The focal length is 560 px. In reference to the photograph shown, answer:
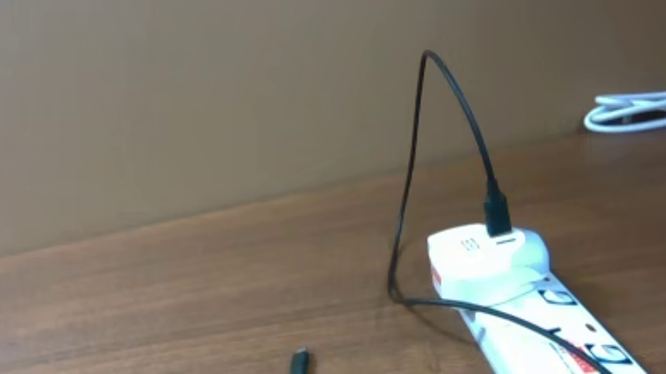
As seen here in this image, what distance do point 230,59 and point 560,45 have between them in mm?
333

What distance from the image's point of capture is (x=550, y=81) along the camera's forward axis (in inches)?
23.85

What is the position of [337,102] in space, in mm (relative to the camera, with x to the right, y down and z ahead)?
(3, -89, 595)

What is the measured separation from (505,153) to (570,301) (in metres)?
0.284

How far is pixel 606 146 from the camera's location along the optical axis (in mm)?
578

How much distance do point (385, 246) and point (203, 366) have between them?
18.7cm

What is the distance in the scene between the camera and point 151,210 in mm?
628

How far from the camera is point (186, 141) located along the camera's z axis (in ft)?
1.961

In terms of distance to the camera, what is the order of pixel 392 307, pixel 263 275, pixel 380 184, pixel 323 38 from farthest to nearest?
1. pixel 380 184
2. pixel 323 38
3. pixel 263 275
4. pixel 392 307

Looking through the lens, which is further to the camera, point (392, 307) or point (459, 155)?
point (459, 155)

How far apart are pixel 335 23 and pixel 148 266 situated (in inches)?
12.06

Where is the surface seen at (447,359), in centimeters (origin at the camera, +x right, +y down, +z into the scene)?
(7.0, 10.8, 35.3)

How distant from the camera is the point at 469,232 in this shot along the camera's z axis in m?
0.370

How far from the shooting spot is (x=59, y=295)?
51.9cm

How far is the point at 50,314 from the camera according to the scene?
491mm

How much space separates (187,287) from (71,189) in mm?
224

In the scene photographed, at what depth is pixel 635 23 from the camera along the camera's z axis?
1.927ft

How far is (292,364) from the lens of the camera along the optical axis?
1.205ft

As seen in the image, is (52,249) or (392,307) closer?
(392,307)

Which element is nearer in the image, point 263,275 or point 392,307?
point 392,307

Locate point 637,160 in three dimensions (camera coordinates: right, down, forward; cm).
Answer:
(27.6, -2.4, 54.0)

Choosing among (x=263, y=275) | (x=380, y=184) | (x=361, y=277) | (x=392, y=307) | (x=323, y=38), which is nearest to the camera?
(x=392, y=307)
